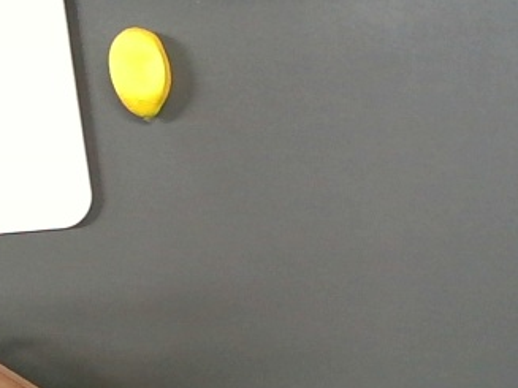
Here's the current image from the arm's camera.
- Where would the yellow lemon land, bottom or top, once the image is given a quarter-turn clockwise? Return JSON.
- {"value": "top"}
- Which side, right or left, should the arm veer to avoid clipping the yellow lemon? Return JSON.
- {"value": "right"}
